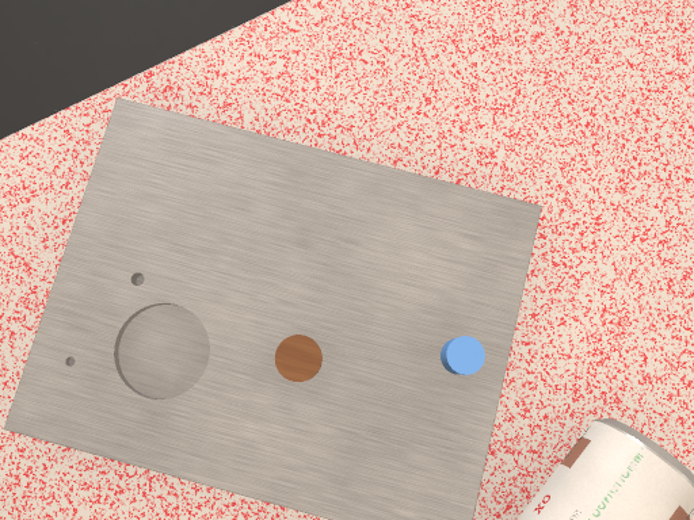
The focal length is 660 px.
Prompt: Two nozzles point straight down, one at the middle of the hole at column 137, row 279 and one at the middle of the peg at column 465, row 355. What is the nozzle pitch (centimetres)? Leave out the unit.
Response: 15

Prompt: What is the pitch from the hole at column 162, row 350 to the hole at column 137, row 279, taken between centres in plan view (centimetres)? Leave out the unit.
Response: 4

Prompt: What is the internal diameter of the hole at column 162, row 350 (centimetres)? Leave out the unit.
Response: 4

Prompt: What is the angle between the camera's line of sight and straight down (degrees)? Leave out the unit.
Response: 10

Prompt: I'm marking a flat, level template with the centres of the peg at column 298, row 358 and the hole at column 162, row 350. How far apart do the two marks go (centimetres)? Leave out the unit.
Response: 6

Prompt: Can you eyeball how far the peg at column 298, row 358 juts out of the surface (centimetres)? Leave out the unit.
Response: 1

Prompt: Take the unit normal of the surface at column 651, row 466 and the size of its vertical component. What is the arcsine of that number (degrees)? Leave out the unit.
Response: 74

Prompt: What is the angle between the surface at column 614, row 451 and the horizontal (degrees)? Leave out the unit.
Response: 47

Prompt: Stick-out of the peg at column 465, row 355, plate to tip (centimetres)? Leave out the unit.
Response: 2

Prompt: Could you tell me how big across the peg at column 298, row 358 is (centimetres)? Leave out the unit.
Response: 2

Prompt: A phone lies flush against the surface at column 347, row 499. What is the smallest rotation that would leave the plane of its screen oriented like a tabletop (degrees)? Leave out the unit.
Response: 0

